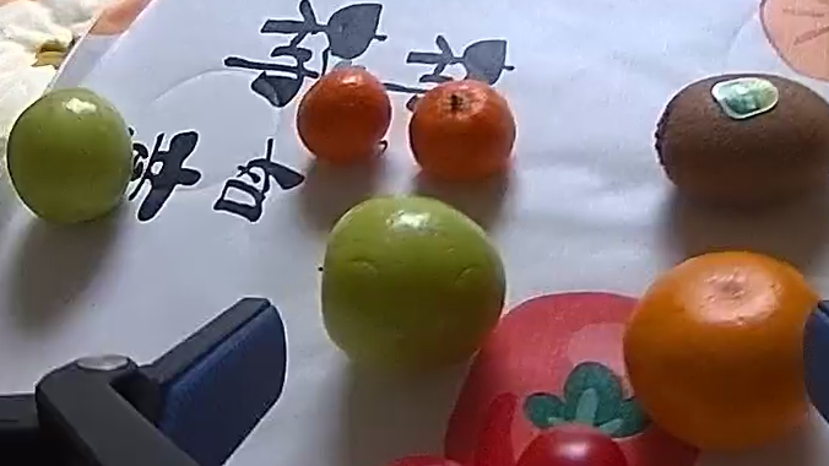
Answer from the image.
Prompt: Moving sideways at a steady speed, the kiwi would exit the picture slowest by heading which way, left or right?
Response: Left.

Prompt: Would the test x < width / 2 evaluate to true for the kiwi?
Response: No.

